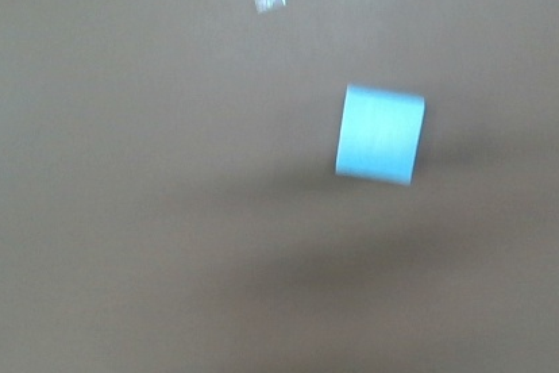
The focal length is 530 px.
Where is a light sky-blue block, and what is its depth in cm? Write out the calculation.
Position in the image: (381, 122)
Opposite edges: (373, 178), (386, 91)
Apparent span = sqrt((386 - 373)^2 + (178 - 91)^2) = 88 px
Actual span ≈ 7.0 cm
Distance from the camera = focal length * actual span / apparent span = 530 * 7.0 / 88 = 42.2 cm
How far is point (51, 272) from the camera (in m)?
0.490
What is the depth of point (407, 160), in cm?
42.3
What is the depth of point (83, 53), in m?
0.434
